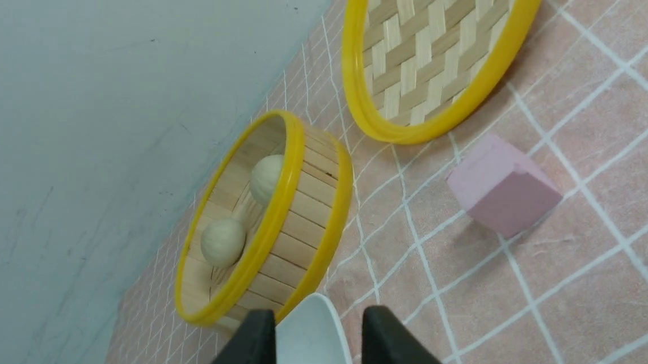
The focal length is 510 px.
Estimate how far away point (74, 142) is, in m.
0.844
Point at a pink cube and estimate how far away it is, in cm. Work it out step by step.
Position in the image: (505, 191)
Edge pixels: (467, 154), (535, 222)
Size in the image = sqrt((535 - 467)^2 + (222 - 154)^2) = 96 px
Physical size: about 4.8 cm
Depth = focal length * physical size / size in the image = 510 * 4.8 / 96 = 25.5 cm
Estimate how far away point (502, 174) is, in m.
0.244
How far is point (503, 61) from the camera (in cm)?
30.6
